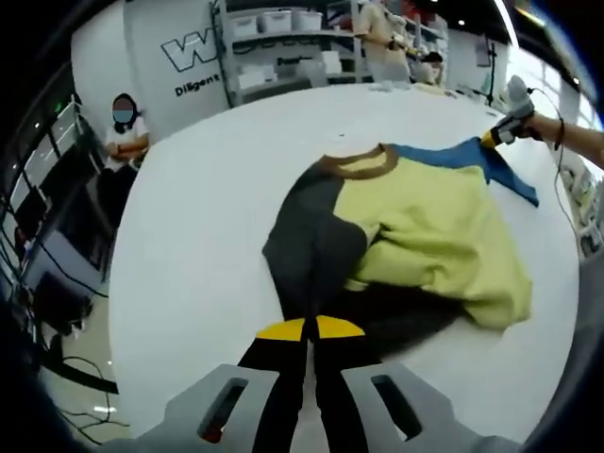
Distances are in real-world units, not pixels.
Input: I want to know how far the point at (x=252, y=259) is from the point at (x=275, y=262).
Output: 1.4 in
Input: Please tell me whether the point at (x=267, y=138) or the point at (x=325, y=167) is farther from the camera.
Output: The point at (x=267, y=138)
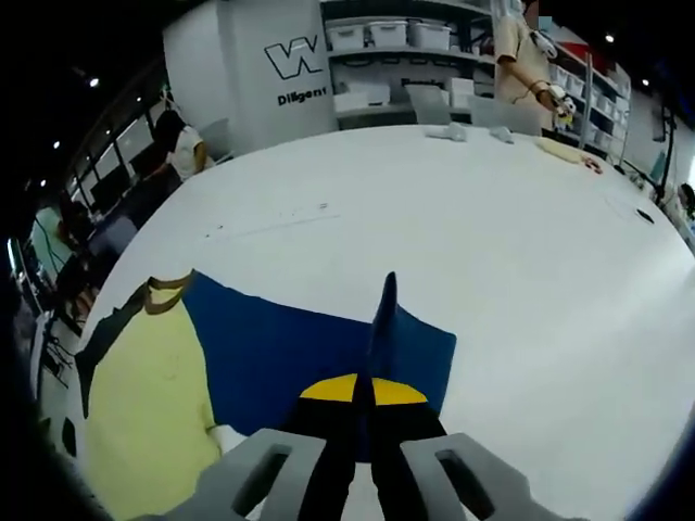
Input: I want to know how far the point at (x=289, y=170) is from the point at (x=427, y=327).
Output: 19.6 in
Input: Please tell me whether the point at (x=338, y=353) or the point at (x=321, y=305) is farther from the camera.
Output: The point at (x=321, y=305)
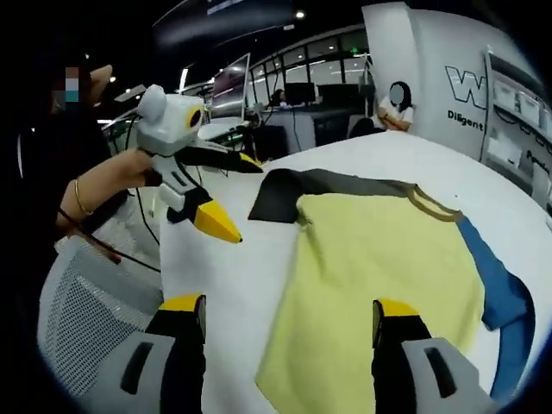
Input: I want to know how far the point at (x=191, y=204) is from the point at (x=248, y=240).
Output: 6.2 in
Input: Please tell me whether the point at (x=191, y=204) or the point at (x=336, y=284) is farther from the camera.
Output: The point at (x=336, y=284)
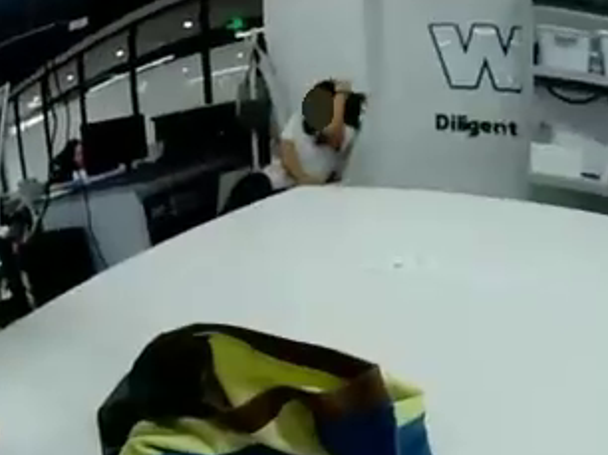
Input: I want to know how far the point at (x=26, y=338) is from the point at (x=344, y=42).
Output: 96.7 in
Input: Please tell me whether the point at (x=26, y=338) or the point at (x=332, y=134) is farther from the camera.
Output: The point at (x=332, y=134)
